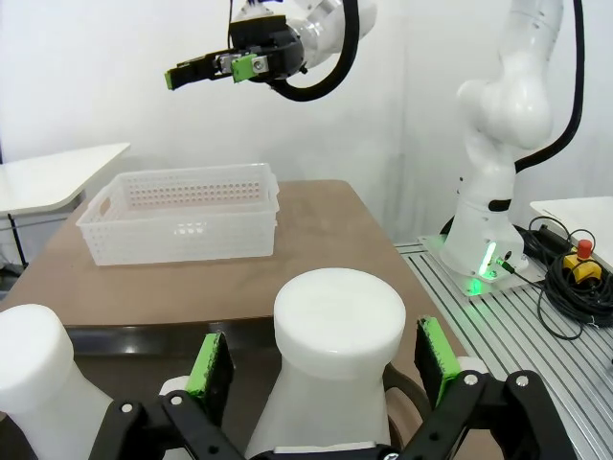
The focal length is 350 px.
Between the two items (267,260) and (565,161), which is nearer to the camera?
(267,260)

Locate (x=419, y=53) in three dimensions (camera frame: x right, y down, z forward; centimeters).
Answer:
(49.5, -79.0, 132.5)

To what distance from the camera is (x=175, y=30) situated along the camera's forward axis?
109.8 cm

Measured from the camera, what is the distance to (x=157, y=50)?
1.121 metres

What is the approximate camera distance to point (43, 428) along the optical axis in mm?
90

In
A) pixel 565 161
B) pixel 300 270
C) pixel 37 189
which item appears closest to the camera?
pixel 300 270

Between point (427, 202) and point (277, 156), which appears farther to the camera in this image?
point (427, 202)

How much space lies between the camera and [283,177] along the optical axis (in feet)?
4.903

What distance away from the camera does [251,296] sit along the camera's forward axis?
0.403 meters

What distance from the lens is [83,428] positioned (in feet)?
0.354

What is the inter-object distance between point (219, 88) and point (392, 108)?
2.436 feet

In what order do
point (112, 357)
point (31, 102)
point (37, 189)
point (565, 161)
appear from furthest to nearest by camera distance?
point (565, 161)
point (31, 102)
point (37, 189)
point (112, 357)

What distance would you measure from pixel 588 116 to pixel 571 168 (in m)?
0.357

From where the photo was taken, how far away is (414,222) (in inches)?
68.52

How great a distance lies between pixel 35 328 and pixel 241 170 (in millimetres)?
529

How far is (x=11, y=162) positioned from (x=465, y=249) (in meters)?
1.627

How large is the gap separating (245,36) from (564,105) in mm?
1931

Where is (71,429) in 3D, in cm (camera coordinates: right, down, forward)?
(-9.4, 7.8, 10.1)

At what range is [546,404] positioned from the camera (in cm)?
7.5

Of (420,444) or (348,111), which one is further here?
(348,111)

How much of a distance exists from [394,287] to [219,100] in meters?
1.132

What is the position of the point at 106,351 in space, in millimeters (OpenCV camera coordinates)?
(-200, 117, 298)

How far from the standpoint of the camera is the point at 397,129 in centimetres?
149.5
